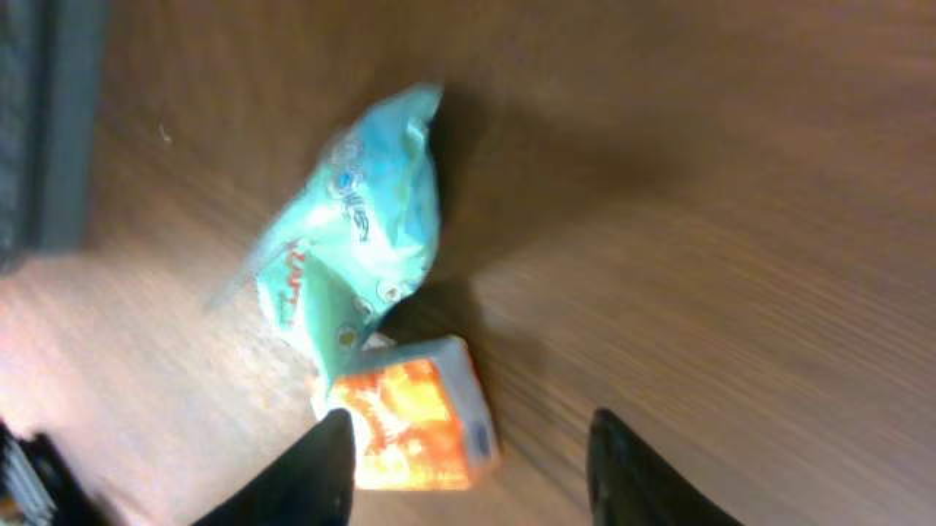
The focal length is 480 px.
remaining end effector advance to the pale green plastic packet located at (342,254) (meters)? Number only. 0.090
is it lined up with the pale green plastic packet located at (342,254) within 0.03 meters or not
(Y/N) N
